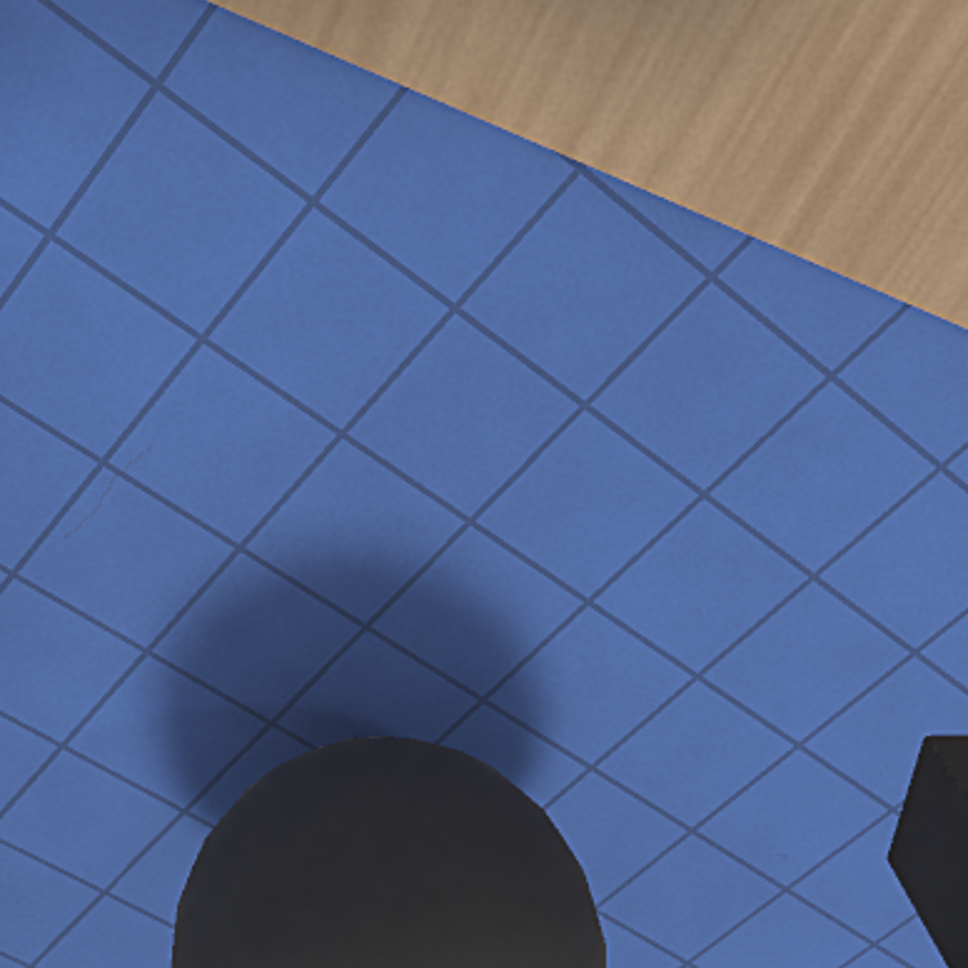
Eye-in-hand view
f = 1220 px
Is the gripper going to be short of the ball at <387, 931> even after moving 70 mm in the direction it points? No.
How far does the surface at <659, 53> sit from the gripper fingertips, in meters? Something like 0.087 m.
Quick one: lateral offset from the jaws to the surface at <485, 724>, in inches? Estimate: 0.8 in right.
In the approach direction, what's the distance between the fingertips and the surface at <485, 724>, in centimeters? Roughly 7.4 cm.
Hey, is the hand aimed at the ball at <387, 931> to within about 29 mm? No.
